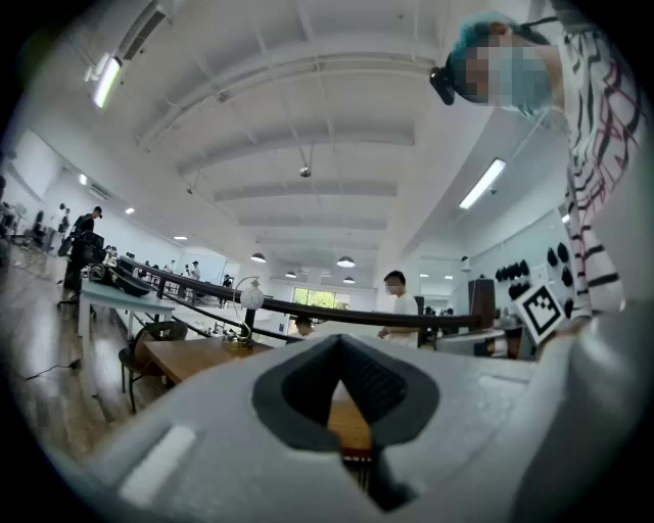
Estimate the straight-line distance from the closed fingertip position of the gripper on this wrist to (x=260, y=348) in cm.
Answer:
99.5

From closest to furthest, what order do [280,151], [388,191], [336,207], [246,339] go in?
[246,339]
[280,151]
[388,191]
[336,207]

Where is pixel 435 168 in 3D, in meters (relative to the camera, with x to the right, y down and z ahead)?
(1.334, -1.203, 1.616)

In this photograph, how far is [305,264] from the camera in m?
7.409

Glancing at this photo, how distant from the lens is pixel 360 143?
2.545m

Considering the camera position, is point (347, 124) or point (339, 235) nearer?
point (347, 124)

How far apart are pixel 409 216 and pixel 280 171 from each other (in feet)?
10.573

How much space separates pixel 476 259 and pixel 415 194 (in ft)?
8.216

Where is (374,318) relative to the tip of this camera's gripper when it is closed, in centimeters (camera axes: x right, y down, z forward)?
(25.7, 31.9, 82.8)

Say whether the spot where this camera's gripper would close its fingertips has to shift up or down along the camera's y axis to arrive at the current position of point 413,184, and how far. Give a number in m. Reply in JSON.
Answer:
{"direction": "up", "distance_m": 1.470}

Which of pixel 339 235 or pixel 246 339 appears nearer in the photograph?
pixel 246 339

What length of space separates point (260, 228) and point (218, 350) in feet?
19.622

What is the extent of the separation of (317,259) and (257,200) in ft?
12.447

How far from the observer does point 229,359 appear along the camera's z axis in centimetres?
61.0

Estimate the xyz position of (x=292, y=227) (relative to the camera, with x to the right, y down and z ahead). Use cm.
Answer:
(-154.6, -127.0, 574.7)

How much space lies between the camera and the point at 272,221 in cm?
558.1

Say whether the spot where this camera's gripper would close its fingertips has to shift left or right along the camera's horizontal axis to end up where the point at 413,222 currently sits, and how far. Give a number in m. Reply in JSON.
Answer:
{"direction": "right", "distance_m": 1.459}

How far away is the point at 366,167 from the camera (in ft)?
10.324

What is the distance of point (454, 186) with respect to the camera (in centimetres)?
133.3

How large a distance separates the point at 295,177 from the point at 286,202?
3.571 ft

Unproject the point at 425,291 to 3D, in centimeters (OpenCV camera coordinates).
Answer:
(249.7, 85.0, 377.6)

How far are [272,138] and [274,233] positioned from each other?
4.117m

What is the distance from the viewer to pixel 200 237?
4.086 metres

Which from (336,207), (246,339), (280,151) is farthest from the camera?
(336,207)

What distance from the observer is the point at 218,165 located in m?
3.150

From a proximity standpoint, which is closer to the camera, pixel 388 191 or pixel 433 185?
pixel 433 185

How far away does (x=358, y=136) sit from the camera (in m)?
2.364
